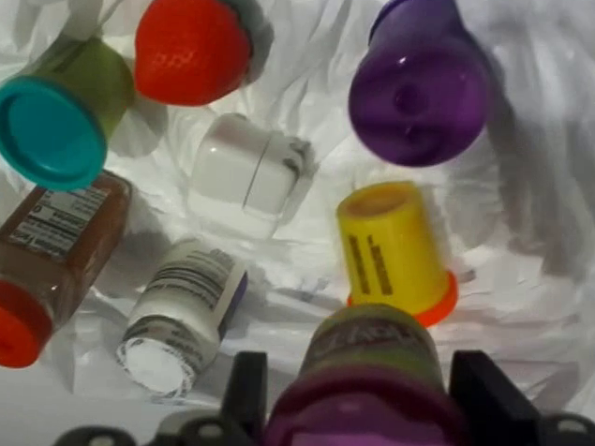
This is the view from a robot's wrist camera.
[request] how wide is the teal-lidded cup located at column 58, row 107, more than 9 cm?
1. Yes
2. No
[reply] 2. No
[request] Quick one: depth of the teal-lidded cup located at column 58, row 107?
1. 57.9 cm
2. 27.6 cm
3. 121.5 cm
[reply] 2. 27.6 cm
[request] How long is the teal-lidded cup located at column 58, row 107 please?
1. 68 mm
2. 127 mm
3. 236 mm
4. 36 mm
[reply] 1. 68 mm
